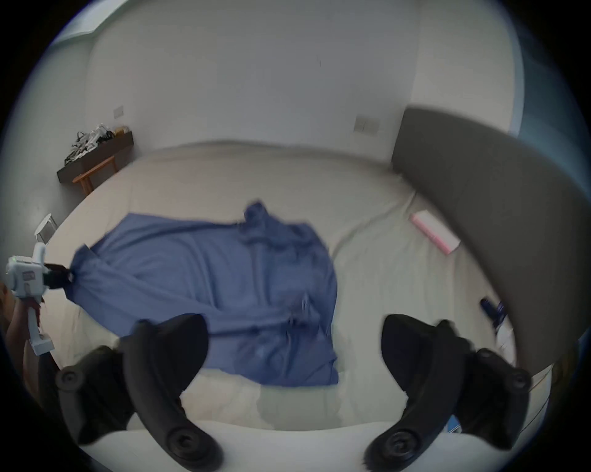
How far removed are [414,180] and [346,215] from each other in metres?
0.69

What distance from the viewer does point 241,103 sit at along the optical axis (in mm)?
932

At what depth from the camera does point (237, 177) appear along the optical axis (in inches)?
26.54

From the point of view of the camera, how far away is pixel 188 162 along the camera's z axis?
0.81 metres

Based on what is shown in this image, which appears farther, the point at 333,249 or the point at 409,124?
the point at 409,124

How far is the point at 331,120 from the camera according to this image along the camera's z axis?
101.0 centimetres

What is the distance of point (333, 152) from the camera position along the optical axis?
1089 mm

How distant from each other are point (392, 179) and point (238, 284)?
0.95 m

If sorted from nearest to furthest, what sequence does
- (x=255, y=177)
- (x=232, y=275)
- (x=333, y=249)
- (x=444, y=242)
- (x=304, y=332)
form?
1. (x=304, y=332)
2. (x=232, y=275)
3. (x=333, y=249)
4. (x=444, y=242)
5. (x=255, y=177)

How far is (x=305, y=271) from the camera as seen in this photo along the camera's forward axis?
1.190 feet

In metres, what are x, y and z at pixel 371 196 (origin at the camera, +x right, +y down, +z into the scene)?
(0.310, -0.164, 0.658)

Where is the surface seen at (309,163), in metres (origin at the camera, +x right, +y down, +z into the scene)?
(0.073, -0.385, 0.863)

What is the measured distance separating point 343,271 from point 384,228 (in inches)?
9.61

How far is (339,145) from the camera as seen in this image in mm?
1129

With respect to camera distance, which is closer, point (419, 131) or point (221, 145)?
point (419, 131)

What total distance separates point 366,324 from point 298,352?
137mm

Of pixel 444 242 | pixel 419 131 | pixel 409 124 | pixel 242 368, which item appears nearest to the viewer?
pixel 242 368

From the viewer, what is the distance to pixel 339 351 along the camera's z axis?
24.5 centimetres

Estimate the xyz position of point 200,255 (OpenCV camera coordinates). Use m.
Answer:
(-0.221, 0.045, 0.366)

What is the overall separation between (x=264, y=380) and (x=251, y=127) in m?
1.33

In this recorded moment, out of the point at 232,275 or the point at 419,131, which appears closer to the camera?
the point at 232,275

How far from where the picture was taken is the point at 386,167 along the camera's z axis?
1.02 meters

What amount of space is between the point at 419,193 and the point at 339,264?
74.9cm
